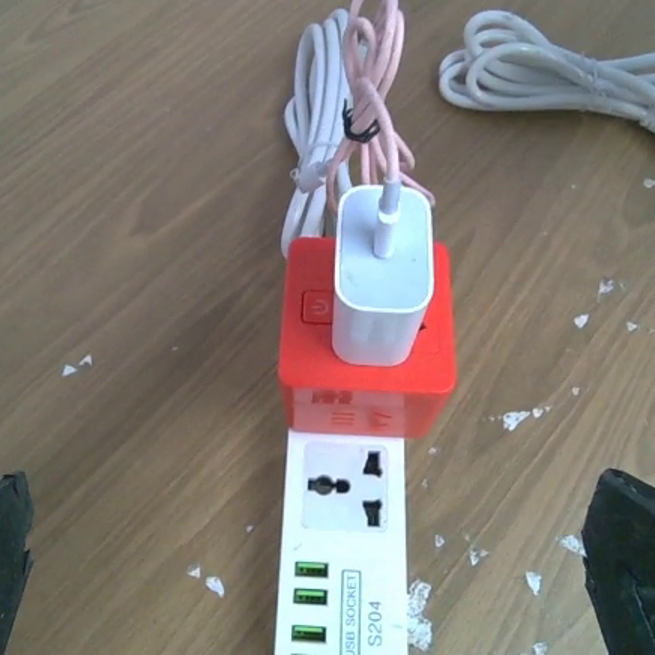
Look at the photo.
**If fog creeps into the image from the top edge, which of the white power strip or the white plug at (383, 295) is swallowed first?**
the white plug

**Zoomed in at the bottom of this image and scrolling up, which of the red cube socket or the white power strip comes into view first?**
the white power strip

